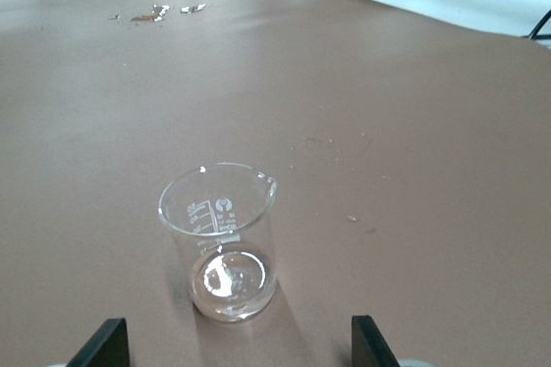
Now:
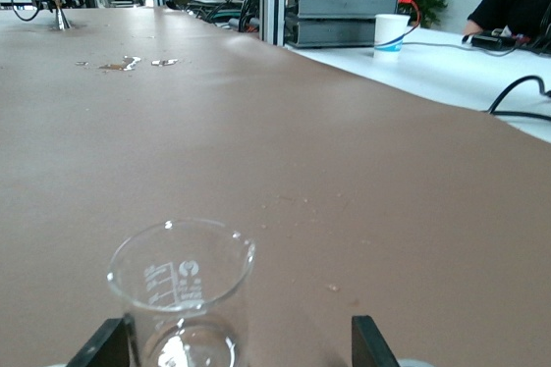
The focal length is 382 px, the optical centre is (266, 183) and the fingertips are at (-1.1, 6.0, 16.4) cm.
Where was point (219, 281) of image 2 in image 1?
[248, 213]
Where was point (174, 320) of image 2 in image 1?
[214, 246]
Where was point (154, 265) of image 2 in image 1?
[195, 203]
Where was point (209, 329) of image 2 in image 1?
[244, 254]
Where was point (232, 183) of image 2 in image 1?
[262, 128]
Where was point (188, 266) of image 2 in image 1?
[222, 203]
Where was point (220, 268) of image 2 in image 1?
[249, 203]
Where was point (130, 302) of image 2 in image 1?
[177, 233]
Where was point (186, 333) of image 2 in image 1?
[225, 258]
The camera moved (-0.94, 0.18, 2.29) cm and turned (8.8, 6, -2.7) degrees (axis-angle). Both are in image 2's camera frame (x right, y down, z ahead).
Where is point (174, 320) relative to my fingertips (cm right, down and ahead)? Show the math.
Same point in image 1: (214, 246)
Lens distortion: small, but there's too little parallax to triangulate reliably
Estimated depth ≈ 16.5 cm
Right of the camera = (x − centre x) × depth / focal length = (174 − 266) × 16.5 / 382 = -4.0 cm
Down from the camera = (y − centre y) × depth / focal length = (320 − 183) × 16.5 / 382 = 5.9 cm
Offset = (right, down, depth) − fingertips = (-4.0, 5.9, 16.5) − (-1.1, 6.0, 16.4) = (-2.9, -0.1, 0.1) cm
Would closing now pinch that exact spot? maybe
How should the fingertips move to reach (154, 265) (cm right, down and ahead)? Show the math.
Same point in image 1: (195, 203)
Lens distortion: small
Corrected for the turn = (195, 203) rotated by (-8.8, -6, 2.7) degrees = (148, 260)
Shift in x = 148 − 154 = -6 px, too small to triangulate
Estimated depth ≈ 17.7 cm
Right of the camera = (x − centre x) × depth / focal length = (154 − 266) × 17.7 / 382 = -5.2 cm
Down from the camera = (y − centre y) × depth / focal length = (265 − 183) × 17.7 / 382 = 3.8 cm
Offset = (right, down, depth) − fingertips = (-5.2, 3.8, 17.7) − (-1.1, 6.0, 16.4) = (-4.1, -2.2, 1.3) cm
Would closing now pinch that exact spot? no
